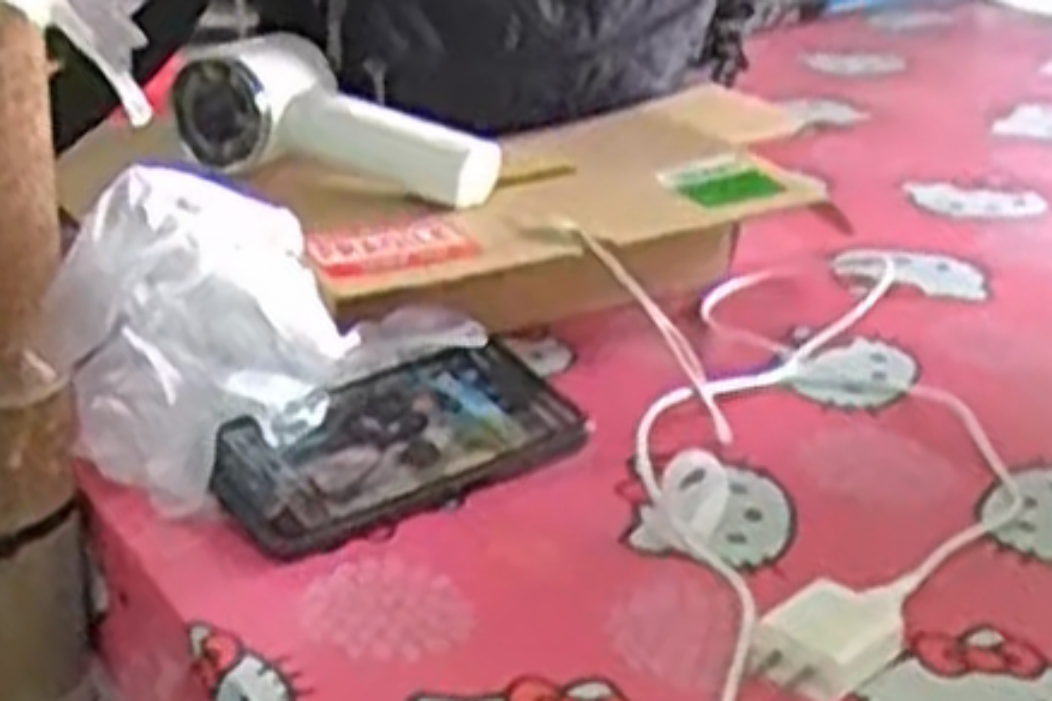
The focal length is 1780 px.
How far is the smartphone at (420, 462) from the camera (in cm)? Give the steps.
Opposite edges: (220, 507), (561, 393)
Physical size across the line of sight ~ 15.0 cm
Size in pixels = sqrt((561 - 220)**2 + (507 - 393)**2) = 360 px
Distance = focal length * physical size / size in pixels = 1780 * 15.0 / 360 = 74.2 cm
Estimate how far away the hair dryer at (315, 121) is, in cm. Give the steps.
Opposite edges: (169, 98), (502, 150)
Physical size across the line of sight ~ 16.2 cm
Size in pixels = sqrt((502 - 169)**2 + (150 - 98)**2) = 337 px
Distance = focal length * physical size / size in pixels = 1780 * 16.2 / 337 = 85.6 cm
